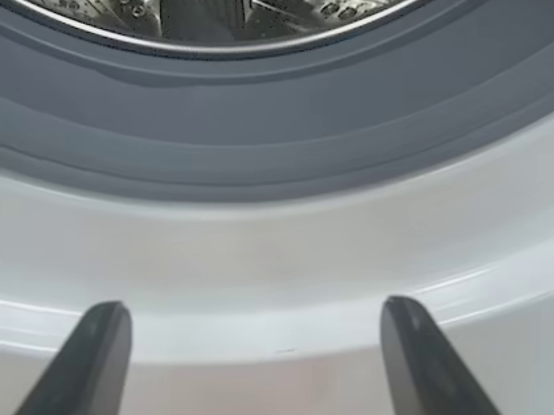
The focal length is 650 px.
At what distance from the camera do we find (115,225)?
0.27m

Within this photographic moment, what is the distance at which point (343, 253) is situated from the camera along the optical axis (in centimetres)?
28.3

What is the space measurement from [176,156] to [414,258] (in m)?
0.11

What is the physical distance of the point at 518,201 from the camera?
10.06 inches

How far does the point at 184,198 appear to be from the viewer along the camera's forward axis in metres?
0.26

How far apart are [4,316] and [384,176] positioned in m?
0.17

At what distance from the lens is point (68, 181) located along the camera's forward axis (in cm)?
25.0

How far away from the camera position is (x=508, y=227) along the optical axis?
265mm

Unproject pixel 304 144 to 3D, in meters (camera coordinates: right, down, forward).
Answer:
(0.011, -0.023, 0.242)

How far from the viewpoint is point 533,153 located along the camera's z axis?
238mm

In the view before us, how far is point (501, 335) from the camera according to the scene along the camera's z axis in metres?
0.29

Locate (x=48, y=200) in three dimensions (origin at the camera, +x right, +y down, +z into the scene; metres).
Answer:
(-0.091, -0.003, 0.253)

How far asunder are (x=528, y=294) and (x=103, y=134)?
0.19 m

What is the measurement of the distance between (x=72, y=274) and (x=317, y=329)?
0.379 ft

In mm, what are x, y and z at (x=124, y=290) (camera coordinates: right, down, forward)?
(-68, 38, 286)

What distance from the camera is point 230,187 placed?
25.5 cm
